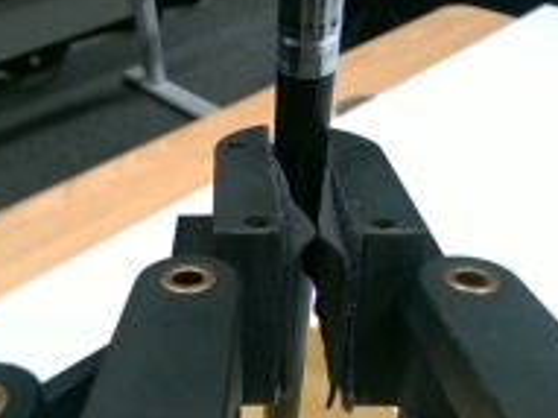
[request] Please compute the straight-line distance between the surface at (451,372) and the surface at (27,223).
[reply] 381 millimeters or so.
[request] i need the depth for the surface at (194,89)
[reply] That's 1986 millimeters.
[request] Depth of the surface at (451,372) from the viewer?
[reply] Roughly 68 millimeters from the viewpoint.
[request] The surface at (27,223) is how far from the camera?
[reply] I'd estimate 403 millimeters.
[request] Which is nearer to the camera, would you say: the surface at (503,92) or the surface at (427,264)?
[reply] the surface at (427,264)
[request] How far does the camera sit from the surface at (255,363)?
[reply] 87 millimeters or so.
[request] How far away from the viewer does the surface at (343,100) sit?
[reply] About 519 millimeters from the camera.
[request] Work out how far the surface at (343,100) is from the surface at (194,89).
[reply] My estimate is 1528 millimeters.
